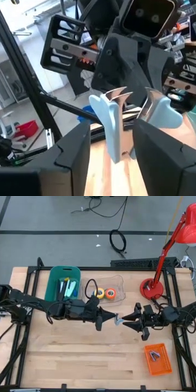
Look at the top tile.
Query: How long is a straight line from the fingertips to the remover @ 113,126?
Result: Approximately 1.0 centimetres
